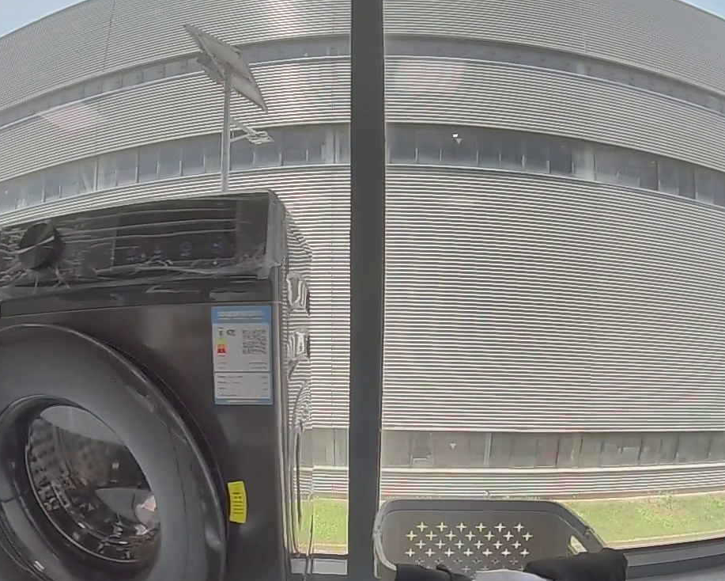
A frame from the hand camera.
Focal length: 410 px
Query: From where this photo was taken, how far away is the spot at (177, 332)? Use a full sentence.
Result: Looking through the camera, the spot at (177, 332) is about 17.1 inches away.
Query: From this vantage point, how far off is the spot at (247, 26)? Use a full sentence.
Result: The range from the camera to the spot at (247, 26) is 41.4 inches.
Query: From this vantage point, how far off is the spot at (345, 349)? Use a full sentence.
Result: Relative to the camera, the spot at (345, 349) sits at a depth of 35.5 inches.
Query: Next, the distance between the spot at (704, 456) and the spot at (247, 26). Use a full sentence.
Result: A string stretched from the spot at (704, 456) to the spot at (247, 26) would measure 69.7 inches.
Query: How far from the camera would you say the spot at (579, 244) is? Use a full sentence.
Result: Seen from the camera, the spot at (579, 244) lies at a depth of 38.4 inches.
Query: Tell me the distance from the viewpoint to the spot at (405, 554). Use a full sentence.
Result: Seen from the camera, the spot at (405, 554) lies at a depth of 27.3 inches.
